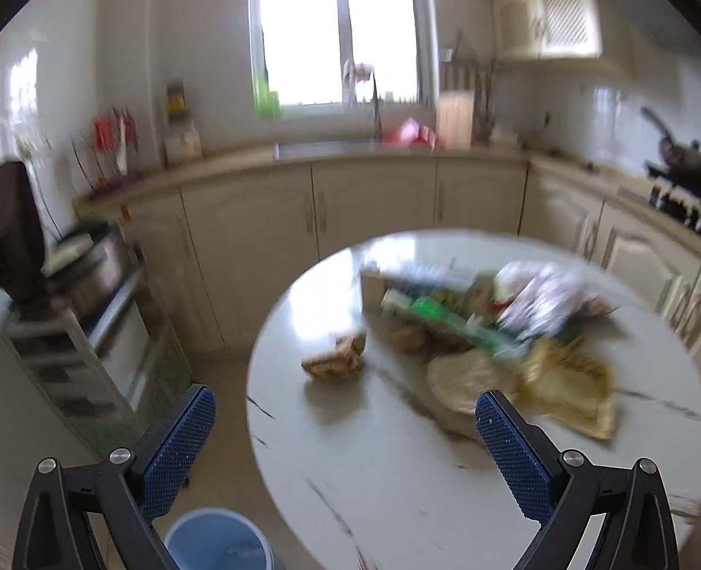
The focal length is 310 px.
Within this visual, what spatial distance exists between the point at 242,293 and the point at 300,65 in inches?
46.27

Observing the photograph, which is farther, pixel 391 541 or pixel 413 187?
pixel 413 187

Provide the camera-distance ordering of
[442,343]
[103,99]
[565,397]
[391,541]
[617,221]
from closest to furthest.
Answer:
[391,541], [565,397], [442,343], [617,221], [103,99]

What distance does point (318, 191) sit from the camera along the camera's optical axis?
3.454 feet

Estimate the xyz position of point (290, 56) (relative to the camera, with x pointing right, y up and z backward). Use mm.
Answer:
(-297, 1166, -1323)

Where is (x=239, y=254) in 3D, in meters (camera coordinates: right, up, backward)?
(-0.393, 0.109, -1.102)

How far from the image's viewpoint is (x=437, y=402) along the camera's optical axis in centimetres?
27.7

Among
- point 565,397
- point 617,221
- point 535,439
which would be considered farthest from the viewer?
point 617,221

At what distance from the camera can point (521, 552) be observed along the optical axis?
14.5cm

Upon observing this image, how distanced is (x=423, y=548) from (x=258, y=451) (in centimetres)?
15.4

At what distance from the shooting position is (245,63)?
121.9 centimetres

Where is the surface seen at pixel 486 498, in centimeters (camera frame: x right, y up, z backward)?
(10.4, -16.0, -19.1)

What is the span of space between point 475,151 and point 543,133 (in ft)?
3.19

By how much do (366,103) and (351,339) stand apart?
4.734 feet

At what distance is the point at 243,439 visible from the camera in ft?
3.25

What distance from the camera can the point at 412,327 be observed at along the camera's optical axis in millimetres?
336

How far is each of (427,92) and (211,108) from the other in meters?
1.12

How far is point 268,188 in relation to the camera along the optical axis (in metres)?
1.01

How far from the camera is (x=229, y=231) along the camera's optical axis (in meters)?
1.05

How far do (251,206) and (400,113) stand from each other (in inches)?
37.59

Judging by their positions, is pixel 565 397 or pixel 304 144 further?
pixel 304 144

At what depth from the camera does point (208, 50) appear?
113.3 centimetres

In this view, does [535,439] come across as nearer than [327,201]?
Yes
